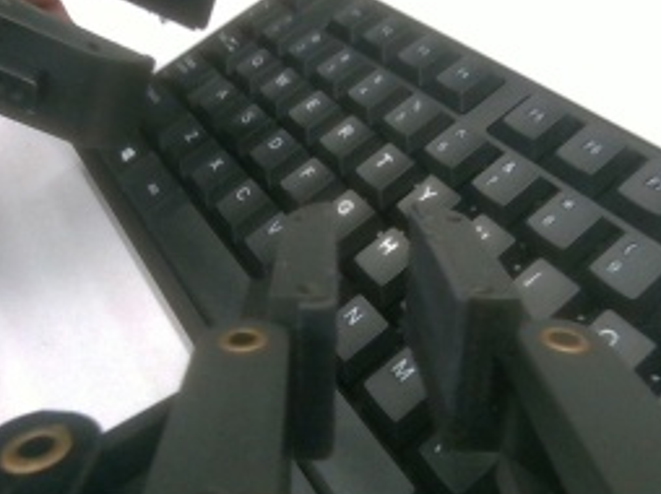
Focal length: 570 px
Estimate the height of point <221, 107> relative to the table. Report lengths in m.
0.020 metres
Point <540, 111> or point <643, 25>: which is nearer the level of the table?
Point <643, 25>
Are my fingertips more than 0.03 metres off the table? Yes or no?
Yes
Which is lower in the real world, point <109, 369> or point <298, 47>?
Point <109, 369>
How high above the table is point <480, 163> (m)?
0.020 metres
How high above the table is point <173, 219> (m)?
0.018 metres
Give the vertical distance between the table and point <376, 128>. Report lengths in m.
0.018 metres
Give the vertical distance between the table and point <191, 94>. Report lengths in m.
0.019 metres
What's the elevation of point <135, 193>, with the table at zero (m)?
0.017 metres
